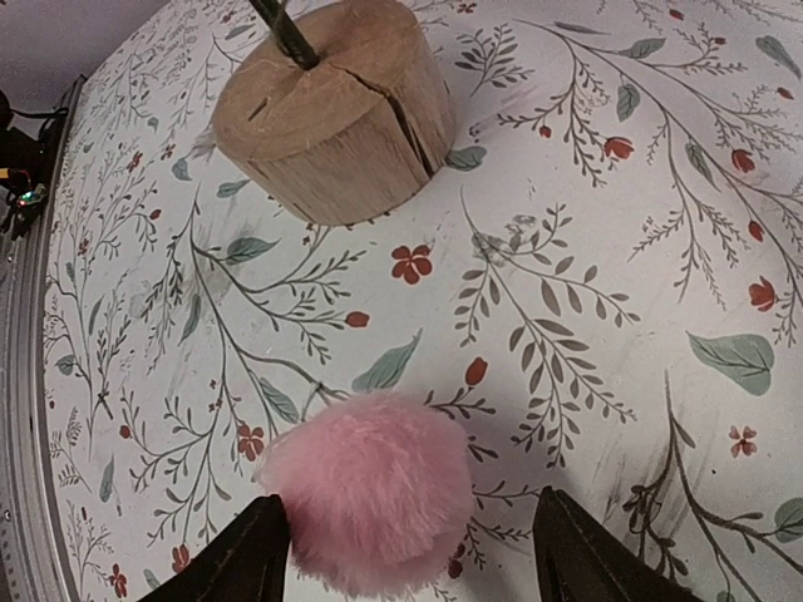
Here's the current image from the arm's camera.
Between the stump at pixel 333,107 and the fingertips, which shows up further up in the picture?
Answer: the stump at pixel 333,107
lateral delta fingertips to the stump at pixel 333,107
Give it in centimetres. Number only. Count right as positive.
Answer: -2.4
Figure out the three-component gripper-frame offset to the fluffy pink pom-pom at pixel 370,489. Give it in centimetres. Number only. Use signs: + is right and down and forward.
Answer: (-0.9, -0.7, 0.3)
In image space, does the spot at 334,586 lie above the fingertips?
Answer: no
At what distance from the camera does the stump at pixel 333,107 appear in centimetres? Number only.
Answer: 13.2
